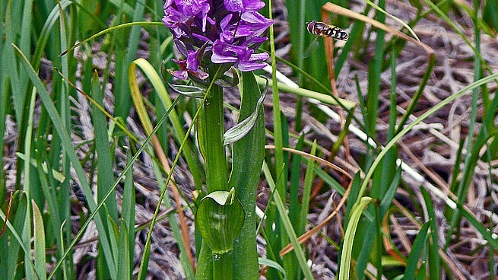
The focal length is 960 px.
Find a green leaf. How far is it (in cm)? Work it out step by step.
Position in the image: (220, 220)
Edges: (218, 253), (221, 190)
Span in pixels = √((221 − 218)² + (253 − 190)²) = 63 px
Actual span ≈ 1.8 cm
Depth = focal length × actual span ÷ span in pixels = 960 × 1.8 ÷ 63 = 27.4 cm
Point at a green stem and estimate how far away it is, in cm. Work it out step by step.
Position in the image: (213, 141)
Edges: (212, 85), (215, 189)
Span in pixels = √((215 − 212)² + (189 − 85)²) = 104 px
Actual span ≈ 3.1 cm
Depth = focal length × actual span ÷ span in pixels = 960 × 3.1 ÷ 104 = 28.6 cm
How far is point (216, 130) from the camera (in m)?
0.28
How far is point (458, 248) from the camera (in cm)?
40.6
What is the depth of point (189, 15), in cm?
26.8
